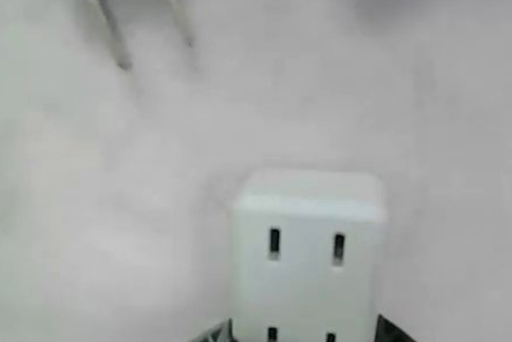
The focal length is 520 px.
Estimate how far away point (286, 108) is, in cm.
11.2
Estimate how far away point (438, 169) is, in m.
0.119
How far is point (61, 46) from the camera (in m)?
0.106
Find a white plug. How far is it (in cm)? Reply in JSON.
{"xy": [308, 227], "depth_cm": 9.6}
